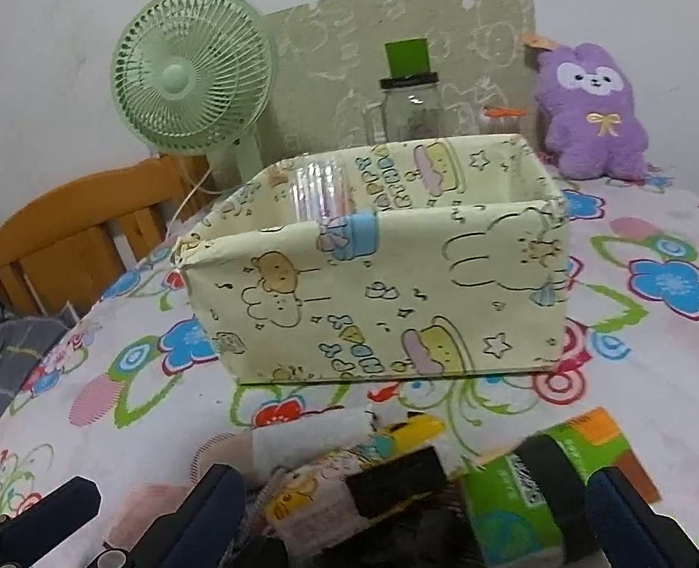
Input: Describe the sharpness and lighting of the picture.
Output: The picture is slightly soft and grainy, with dim but even indoor lighting.
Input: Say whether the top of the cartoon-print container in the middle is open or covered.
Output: open
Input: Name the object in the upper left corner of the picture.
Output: a light green electric fan
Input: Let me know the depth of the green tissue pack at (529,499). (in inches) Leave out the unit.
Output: 4.9
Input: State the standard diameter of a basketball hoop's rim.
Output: 18 inches (about 46 cm)
